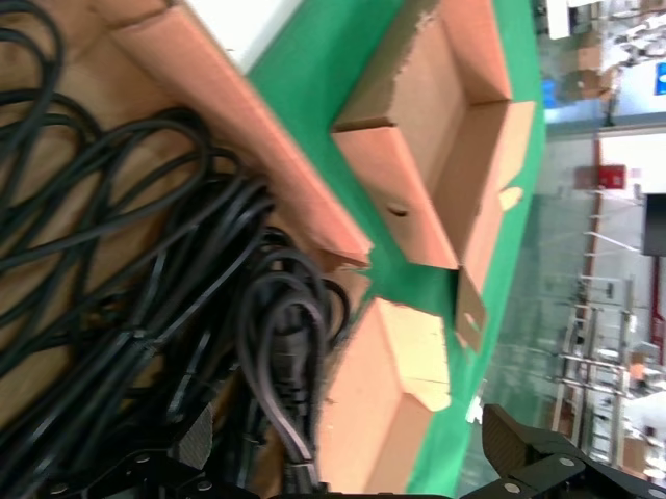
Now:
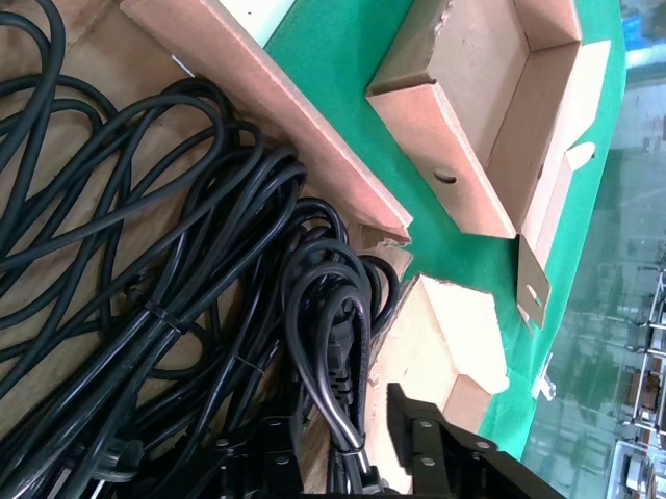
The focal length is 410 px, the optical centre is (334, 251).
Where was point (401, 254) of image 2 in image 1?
[358, 278]
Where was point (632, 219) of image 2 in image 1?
[549, 258]
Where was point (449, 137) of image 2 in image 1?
[403, 175]
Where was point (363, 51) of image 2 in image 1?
[329, 93]
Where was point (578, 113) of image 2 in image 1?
[508, 161]
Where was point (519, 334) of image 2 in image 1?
[457, 360]
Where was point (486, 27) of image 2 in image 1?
[433, 80]
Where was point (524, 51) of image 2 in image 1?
[465, 103]
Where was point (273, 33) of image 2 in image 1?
[250, 70]
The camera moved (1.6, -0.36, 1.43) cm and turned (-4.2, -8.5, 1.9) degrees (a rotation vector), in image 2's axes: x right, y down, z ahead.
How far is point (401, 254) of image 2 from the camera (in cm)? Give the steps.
Match in image 1: (358, 278)
Lens distortion: small
With the camera's turn undone = (358, 278) rotated by (4.2, 8.5, -1.9) degrees = (420, 246)
Parallax in x = 420 − 401 = 19 px
Pixels from centre = 420 − 334 = 86 px
Depth = (focal length × move right − pixels from centre × move ahead) ÷ parallax = (410 × 1.6 − 86 × 1.43) ÷ 19 = (656 − 122.98) ÷ 19 = 533.02 ÷ 19 = 28.1 cm
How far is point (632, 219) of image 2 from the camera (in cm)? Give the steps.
Match in image 1: (549, 258)
Lens distortion: small
With the camera's turn undone = (549, 258) rotated by (4.2, 8.5, -1.9) degrees = (634, 218)
Parallax in x = 634 − 632 = 2 px, too small to triangulate
Depth by eye ≈ 374.8 cm
